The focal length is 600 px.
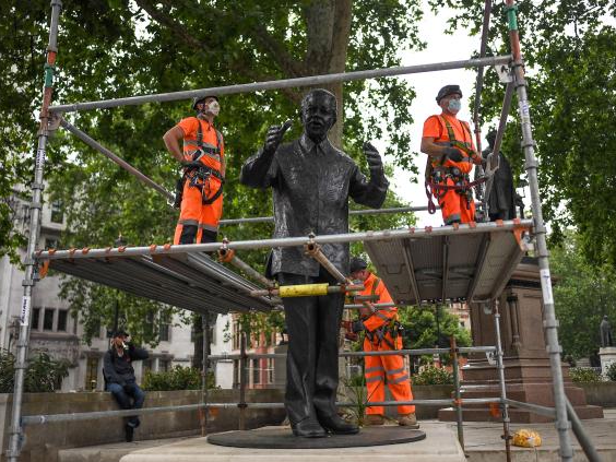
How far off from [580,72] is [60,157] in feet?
40.4

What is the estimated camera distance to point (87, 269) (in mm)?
4558

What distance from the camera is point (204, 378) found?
24.4ft

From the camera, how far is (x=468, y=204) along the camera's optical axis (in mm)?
5887

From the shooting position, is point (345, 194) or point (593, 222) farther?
point (593, 222)

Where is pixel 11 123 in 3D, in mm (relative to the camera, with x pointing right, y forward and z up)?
(-6767, 13788, 2444)

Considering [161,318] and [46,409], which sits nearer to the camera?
[46,409]

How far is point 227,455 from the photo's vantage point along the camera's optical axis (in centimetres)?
348

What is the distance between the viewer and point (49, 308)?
38.3m

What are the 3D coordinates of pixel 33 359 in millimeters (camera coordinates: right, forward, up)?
(-4388, 9645, -2060)

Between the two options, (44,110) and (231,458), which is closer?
(231,458)

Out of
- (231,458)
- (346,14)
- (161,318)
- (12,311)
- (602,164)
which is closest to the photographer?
(231,458)

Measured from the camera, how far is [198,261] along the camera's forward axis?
4.51 m

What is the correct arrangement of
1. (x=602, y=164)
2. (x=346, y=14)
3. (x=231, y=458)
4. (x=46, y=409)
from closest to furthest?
(x=231, y=458), (x=46, y=409), (x=346, y=14), (x=602, y=164)

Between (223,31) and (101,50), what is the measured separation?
11.5 ft

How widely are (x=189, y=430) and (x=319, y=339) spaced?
26.8ft

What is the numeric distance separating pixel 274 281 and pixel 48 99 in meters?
2.32

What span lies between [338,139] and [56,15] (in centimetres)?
625

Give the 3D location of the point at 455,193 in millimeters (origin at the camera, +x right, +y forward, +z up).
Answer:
(1430, 5746, 359)

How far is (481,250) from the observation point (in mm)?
4506

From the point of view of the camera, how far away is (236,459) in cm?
338

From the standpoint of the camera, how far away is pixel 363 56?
585 inches

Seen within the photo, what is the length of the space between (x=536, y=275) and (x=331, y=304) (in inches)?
435
